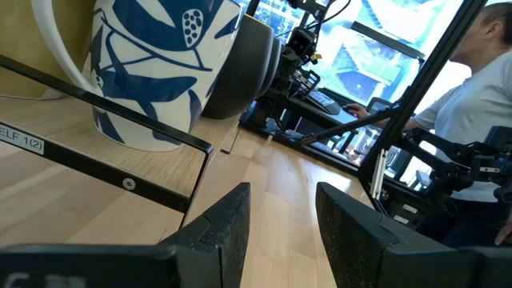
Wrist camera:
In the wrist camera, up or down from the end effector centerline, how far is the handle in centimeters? 4.4 centimeters up
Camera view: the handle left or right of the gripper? left
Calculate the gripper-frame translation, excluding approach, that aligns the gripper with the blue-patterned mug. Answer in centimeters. 6.3 centimeters left, then 6.3 centimeters up
